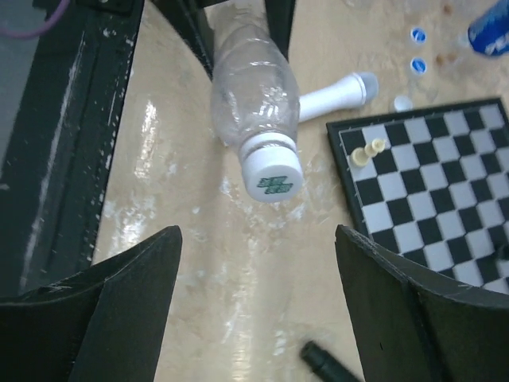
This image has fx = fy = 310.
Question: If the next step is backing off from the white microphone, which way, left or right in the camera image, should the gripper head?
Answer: left

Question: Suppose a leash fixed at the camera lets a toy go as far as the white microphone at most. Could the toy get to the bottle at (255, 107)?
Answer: yes

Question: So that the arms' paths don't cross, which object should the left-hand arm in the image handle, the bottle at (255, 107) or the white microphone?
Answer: the bottle

